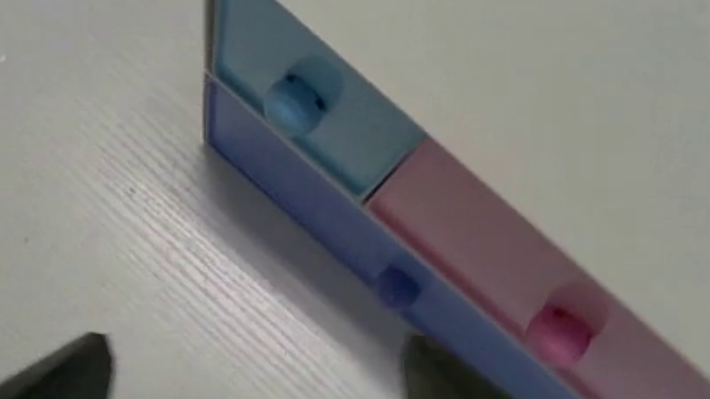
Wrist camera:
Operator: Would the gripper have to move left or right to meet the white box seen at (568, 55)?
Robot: Right
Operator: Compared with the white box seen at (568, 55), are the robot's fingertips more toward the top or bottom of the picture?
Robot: Bottom
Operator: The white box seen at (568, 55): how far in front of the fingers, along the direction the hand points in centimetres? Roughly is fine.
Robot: Around 9 centimeters
